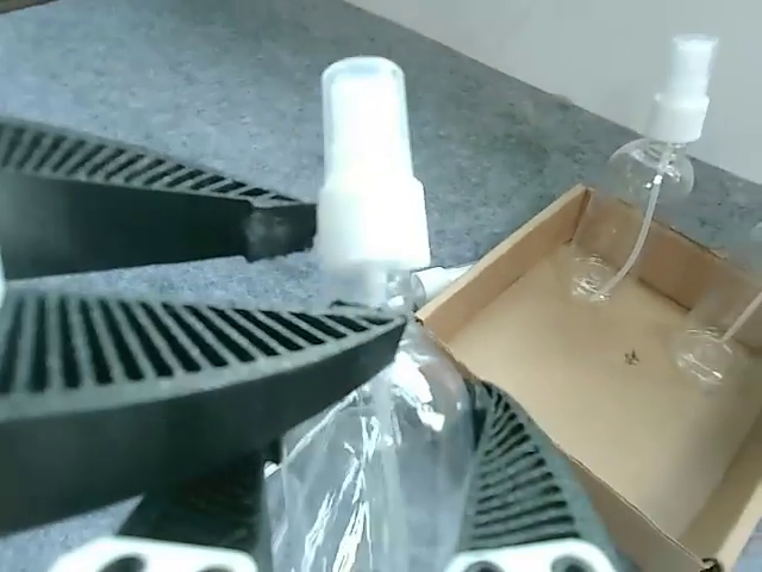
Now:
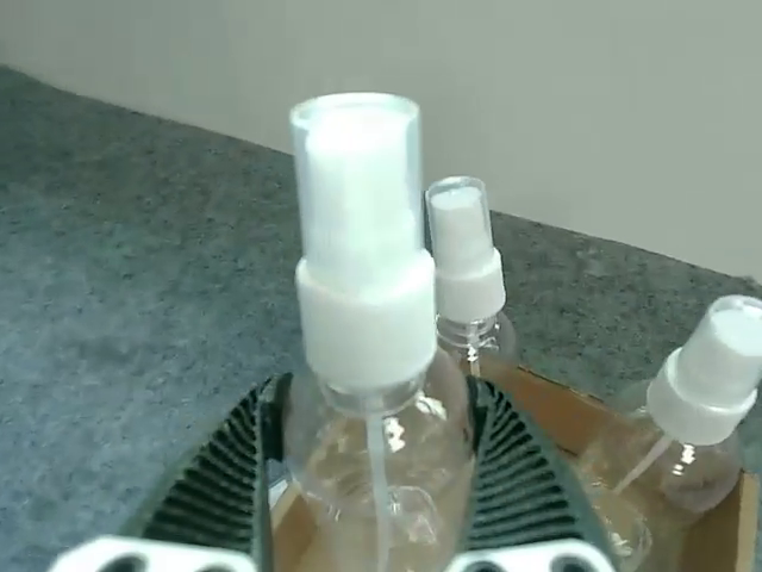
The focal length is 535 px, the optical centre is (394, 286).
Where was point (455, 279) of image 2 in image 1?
[671, 105]
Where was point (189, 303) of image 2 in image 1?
hidden
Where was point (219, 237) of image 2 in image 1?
[423, 112]
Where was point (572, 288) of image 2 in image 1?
[713, 211]
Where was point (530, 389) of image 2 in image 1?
[674, 249]
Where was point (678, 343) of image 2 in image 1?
out of view
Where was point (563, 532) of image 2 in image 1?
on the gripper
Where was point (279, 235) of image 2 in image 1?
[471, 121]
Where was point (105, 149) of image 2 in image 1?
[336, 32]
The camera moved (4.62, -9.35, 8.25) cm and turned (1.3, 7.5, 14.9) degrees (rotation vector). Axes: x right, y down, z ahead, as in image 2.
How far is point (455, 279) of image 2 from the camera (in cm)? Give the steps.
In image 1: (671, 105)
Lens distortion: small
With the camera's turn undone = (671, 105) rotated by (-1.3, -7.5, -14.9) degrees = (536, 75)
Disparity in y = 75 - 279 = -204 px
Pixels from centre = 75 - 286 = -211 px
Depth = (focal length * move down - pixels from centre * move ahead) / disparity = (535 * (-9.35) - (-211) * 8.25) / (-204) = (-5002.25 - (-1740.75)) / (-204) = -3261.5 / (-204) = 16.0 cm
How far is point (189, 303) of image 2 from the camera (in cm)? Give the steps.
In image 1: hidden, so can't triangulate
Depth ~ 31.6 cm
